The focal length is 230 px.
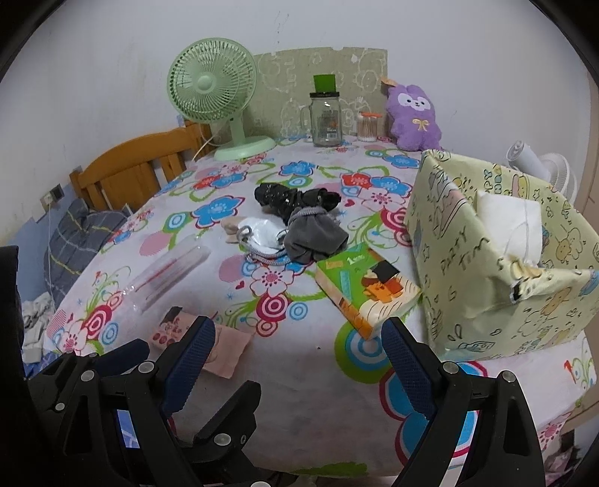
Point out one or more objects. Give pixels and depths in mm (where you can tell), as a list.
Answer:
- yellow patterned box (487,270): 76 mm
- glass jar (326,118)
- clear plastic packet (169,275)
- white fan (543,171)
- green fan (213,97): 384 mm
- white pouch (260,232): 245 mm

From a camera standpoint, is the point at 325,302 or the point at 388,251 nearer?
the point at 325,302

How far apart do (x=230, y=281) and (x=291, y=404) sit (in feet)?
0.42

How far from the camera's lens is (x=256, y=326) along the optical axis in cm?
17.5

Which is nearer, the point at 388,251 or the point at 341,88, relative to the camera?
the point at 388,251

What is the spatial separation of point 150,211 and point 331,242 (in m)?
0.35

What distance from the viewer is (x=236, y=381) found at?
0.14 m

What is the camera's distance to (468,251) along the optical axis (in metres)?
0.09

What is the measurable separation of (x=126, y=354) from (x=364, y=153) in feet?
1.75

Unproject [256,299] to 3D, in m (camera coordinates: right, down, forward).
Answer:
(-0.036, 0.037, 0.196)

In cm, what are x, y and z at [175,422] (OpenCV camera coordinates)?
(-8.7, 11.7, 11.5)

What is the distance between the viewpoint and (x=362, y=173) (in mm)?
377

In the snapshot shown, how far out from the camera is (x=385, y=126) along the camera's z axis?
567 mm

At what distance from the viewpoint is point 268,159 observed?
488 mm

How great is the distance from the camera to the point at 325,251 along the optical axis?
0.21m

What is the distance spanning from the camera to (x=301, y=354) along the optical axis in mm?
154

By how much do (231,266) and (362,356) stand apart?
0.15 meters

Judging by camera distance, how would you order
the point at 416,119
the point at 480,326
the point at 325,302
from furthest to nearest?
the point at 416,119
the point at 325,302
the point at 480,326
